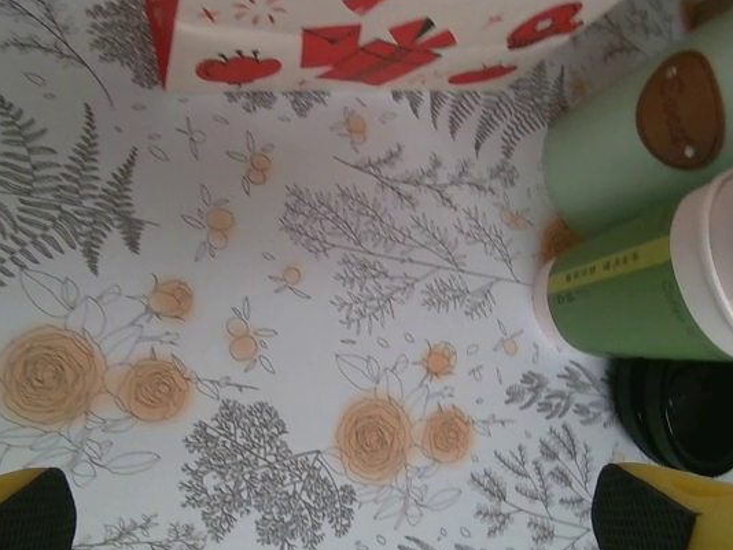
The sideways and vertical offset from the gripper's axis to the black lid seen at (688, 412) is 0.216 meters to the right and 0.128 meters down.
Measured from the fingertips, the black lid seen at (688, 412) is 0.312 meters away.
